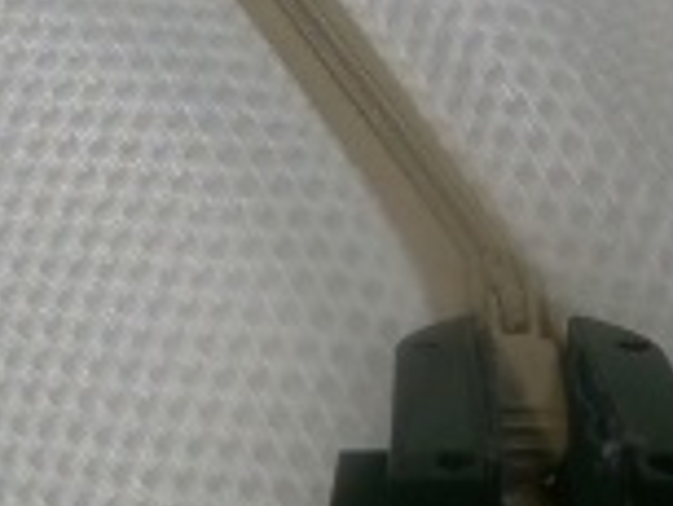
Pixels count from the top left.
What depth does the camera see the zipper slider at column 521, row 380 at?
0.091 m

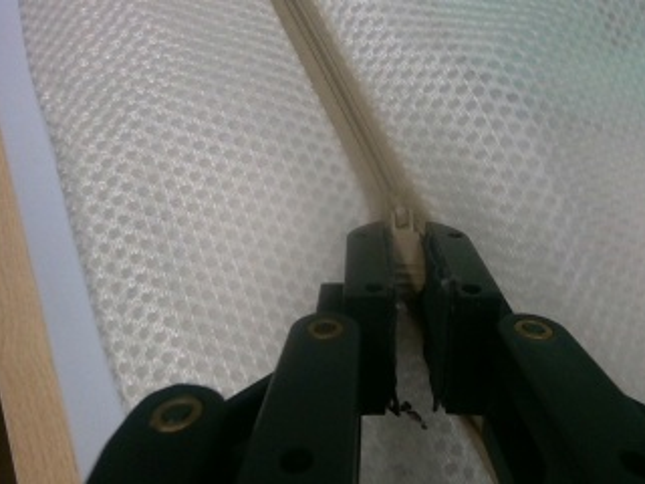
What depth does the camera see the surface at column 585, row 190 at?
0.122 m

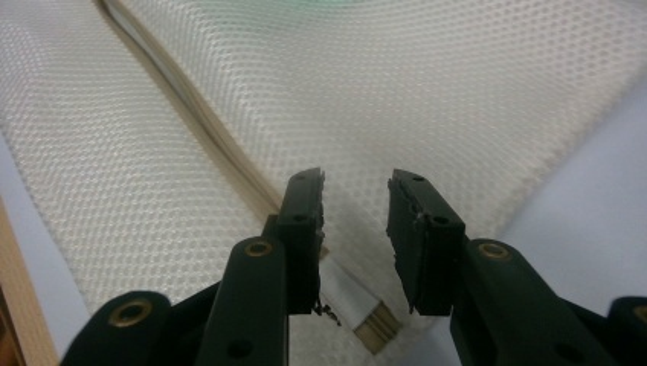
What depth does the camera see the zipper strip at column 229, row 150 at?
0.148 m

